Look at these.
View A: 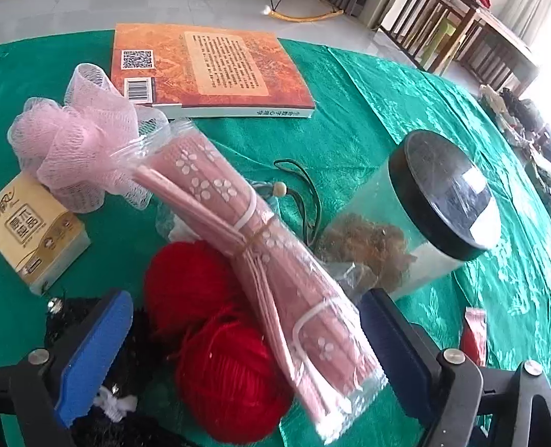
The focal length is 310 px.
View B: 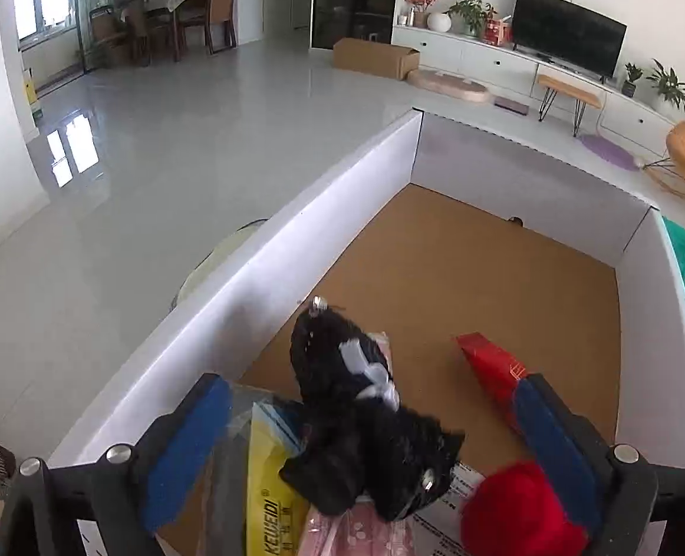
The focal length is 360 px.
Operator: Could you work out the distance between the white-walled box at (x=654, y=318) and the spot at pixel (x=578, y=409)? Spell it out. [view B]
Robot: Eleven centimetres.
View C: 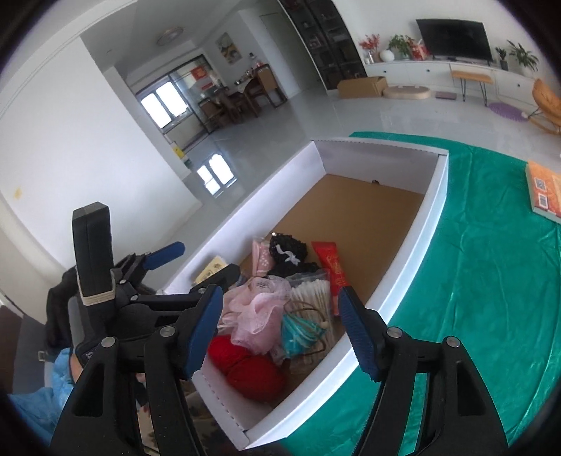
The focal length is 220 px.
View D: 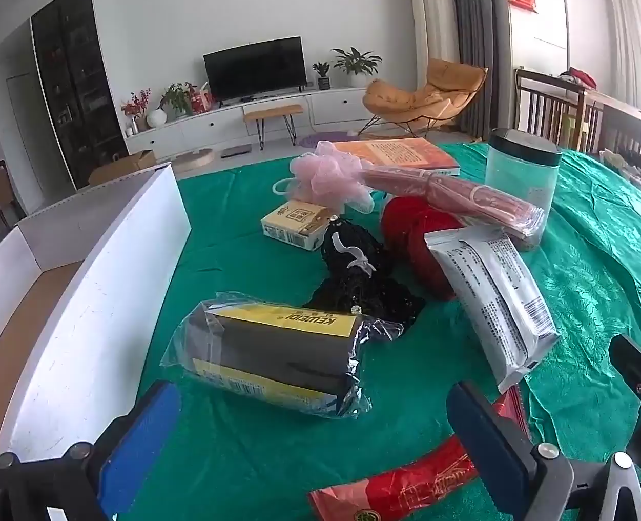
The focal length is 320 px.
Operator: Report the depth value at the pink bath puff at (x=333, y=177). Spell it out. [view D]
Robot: Thirty-five centimetres.
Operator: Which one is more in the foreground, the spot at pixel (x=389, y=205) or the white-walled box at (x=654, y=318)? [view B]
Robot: The white-walled box at (x=654, y=318).
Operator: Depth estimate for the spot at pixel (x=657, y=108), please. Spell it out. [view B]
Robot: One hundred seventy-four centimetres.
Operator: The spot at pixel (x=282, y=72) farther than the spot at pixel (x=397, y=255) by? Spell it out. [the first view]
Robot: Fifteen centimetres.
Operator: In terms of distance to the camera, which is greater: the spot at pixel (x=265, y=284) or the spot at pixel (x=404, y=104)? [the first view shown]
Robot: The spot at pixel (x=404, y=104).
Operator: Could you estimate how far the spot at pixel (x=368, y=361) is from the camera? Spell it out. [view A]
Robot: Sixteen centimetres.
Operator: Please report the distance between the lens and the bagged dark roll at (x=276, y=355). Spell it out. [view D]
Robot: Seventeen centimetres.
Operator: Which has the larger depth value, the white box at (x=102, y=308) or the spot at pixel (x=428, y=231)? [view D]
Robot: The spot at pixel (x=428, y=231).
